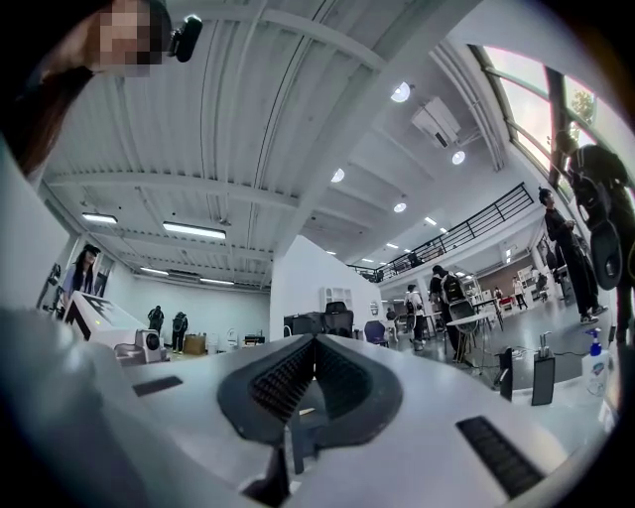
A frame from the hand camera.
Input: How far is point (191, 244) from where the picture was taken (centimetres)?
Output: Point (191, 244) sits about 285.6 cm away.
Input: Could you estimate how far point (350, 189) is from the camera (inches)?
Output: Roughly 230.9 in.
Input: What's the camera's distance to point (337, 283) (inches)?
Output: 181.3 in.
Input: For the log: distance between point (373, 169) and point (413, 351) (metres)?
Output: My estimate is 5.868 m.
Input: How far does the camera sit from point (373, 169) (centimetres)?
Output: Roughly 491.5 cm.
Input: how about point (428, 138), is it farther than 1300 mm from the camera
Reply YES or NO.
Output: YES
